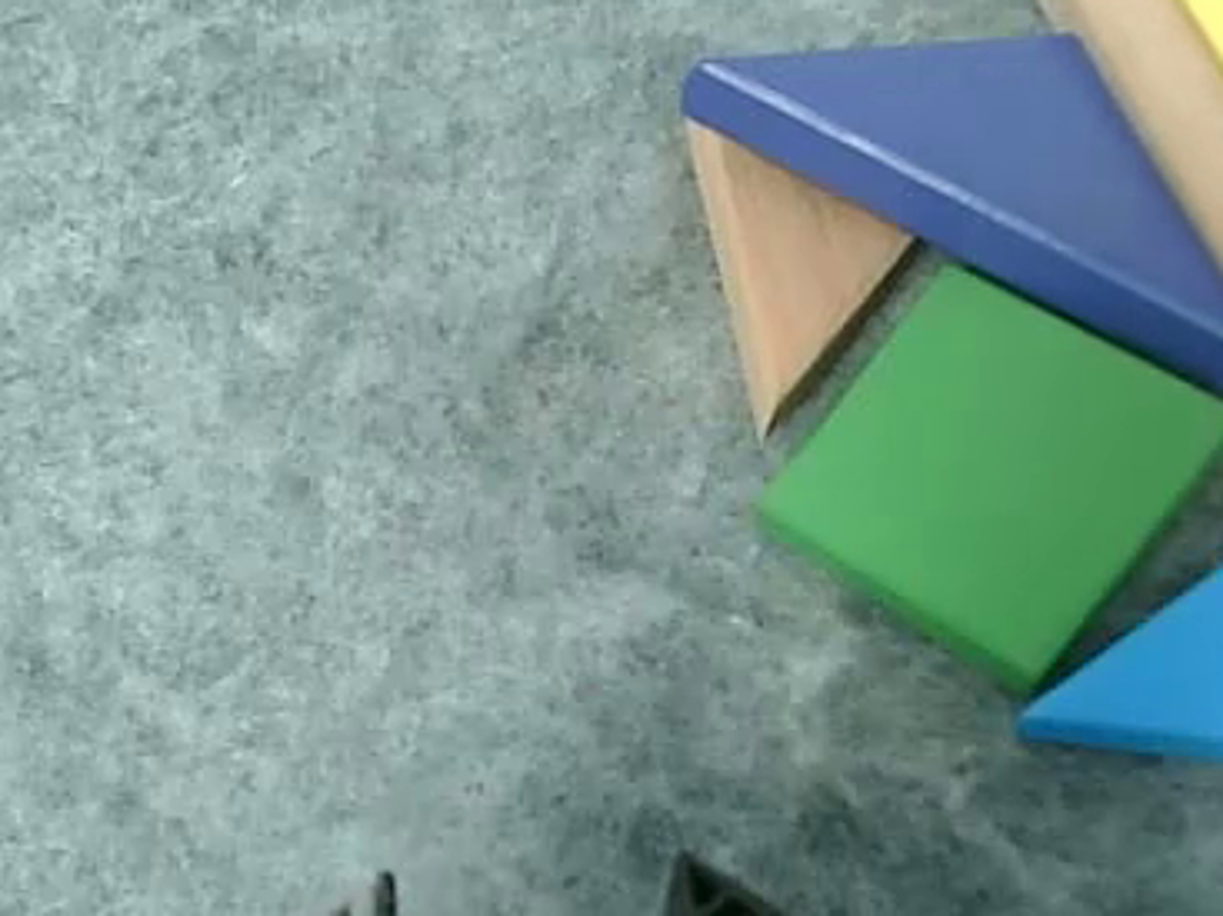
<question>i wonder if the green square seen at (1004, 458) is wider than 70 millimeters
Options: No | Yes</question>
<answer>No</answer>
